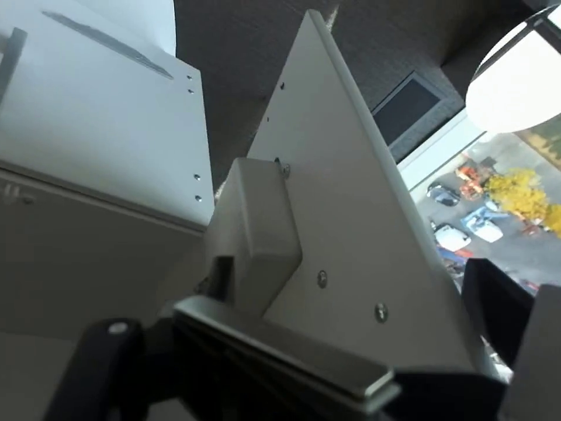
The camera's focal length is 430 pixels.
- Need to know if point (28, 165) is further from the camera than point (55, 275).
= No.
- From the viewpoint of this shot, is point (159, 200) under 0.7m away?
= Yes.
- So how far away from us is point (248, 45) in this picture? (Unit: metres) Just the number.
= 1.42
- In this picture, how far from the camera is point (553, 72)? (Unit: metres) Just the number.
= 1.59
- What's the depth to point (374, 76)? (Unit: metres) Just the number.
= 1.60
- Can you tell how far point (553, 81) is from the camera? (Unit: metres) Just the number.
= 1.58
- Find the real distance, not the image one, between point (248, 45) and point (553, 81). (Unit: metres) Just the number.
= 1.11
